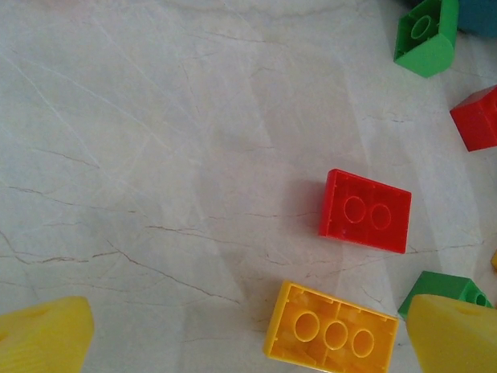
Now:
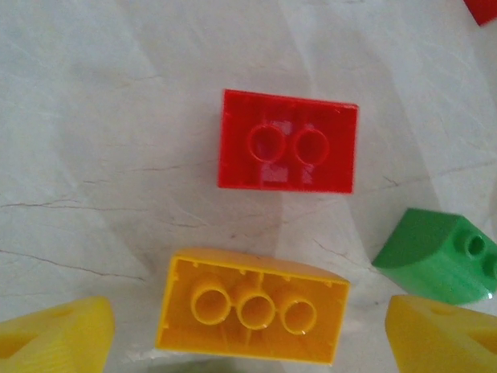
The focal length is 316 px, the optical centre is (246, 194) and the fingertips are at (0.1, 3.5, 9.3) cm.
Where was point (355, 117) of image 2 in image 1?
[409, 200]
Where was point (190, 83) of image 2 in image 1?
[292, 156]
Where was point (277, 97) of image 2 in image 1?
[364, 179]
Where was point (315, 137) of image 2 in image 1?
[383, 210]
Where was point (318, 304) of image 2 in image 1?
[375, 334]
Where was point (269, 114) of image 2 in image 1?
[358, 190]
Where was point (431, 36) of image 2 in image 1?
[441, 152]
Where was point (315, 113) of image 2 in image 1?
[384, 194]
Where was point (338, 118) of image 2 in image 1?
[398, 199]
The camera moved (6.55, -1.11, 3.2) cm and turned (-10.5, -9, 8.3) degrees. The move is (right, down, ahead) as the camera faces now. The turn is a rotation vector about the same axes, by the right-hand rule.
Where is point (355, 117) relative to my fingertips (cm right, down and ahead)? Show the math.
Same point in image 1: (409, 200)
Lens distortion: small
Without the rotation = (409, 200) rotated by (10.5, 9, -8.3) degrees = (477, 109)
Parallax in x = 477 - 355 = 122 px
Pixels from centre = 477 - 246 = 231 px
Depth = (focal length * move right - pixels from centre * move ahead) / parallax = (316 * 6.55 - 231 * 3.2) / 122 = (2069.8 - 739.2) / 122 = 1330.6 / 122 = 10.9 cm
Right of the camera = (x - centre x) * depth / focal length = (355 - 246) * 10.9 / 316 = 3.8 cm
Down from the camera = (y - centre y) * depth / focal length = (117 - 194) * 10.9 / 316 = -2.7 cm
From the fingertips = (right, down, depth) - fingertips = (3.8, -2.7, 10.9) - (0.1, 3.5, 9.3) = (3.7, -6.2, 1.6) cm
Between the fingers? no
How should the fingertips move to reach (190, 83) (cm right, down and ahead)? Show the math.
Same point in image 1: (292, 156)
Lens distortion: small
Without the rotation = (292, 156) rotated by (10.5, 9, -8.3) degrees = (336, 82)
Parallax in x = 336 - 190 = 146 px
Pixels from centre = 336 - 246 = 90 px
Depth = (focal length * move right - pixels from centre * move ahead) / parallax = (316 * 6.55 - 90 * 3.2) / 146 = (2069.8 - 288) / 146 = 1781.8 / 146 = 12.2 cm
Right of the camera = (x - centre x) * depth / focal length = (190 - 246) * 12.2 / 316 = -2.2 cm
Down from the camera = (y - centre y) * depth / focal length = (83 - 194) * 12.2 / 316 = -4.3 cm
From the fingertips = (right, down, depth) - fingertips = (-2.2, -4.3, 12.2) - (0.1, 3.5, 9.3) = (-2.3, -7.8, 2.9) cm
Between the fingers? no
